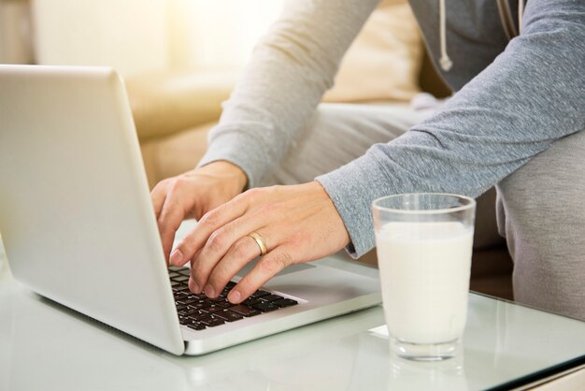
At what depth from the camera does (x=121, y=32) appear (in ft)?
10.9

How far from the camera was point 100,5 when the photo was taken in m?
3.25

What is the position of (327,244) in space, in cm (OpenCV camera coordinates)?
(3, 5, 78)

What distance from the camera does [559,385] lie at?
61 cm

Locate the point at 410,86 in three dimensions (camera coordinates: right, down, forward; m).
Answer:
(0.34, -0.32, 2.37)

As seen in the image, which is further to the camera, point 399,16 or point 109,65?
point 109,65

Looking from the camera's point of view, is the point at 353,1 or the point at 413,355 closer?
the point at 413,355

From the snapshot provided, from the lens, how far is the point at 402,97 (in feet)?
7.63

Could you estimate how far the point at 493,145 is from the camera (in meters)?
0.86

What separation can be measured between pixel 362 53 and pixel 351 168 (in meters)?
1.63

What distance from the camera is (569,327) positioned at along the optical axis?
71 cm

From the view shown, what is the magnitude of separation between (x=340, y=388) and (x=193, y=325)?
0.51 feet

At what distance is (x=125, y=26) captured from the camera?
332cm

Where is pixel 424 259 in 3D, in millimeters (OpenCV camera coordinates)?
(93, 45, 575)

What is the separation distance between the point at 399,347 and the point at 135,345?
22cm

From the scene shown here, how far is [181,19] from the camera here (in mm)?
3451

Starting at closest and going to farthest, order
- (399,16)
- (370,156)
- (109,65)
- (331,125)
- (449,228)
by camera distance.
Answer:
(449,228) → (370,156) → (331,125) → (399,16) → (109,65)

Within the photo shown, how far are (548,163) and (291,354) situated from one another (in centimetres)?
40

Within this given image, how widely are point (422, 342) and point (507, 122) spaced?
345 millimetres

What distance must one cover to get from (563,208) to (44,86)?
1.78 feet

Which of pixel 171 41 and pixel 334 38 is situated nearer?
pixel 334 38

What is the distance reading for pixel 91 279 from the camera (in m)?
0.71

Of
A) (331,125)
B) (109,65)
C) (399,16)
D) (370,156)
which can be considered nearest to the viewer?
(370,156)
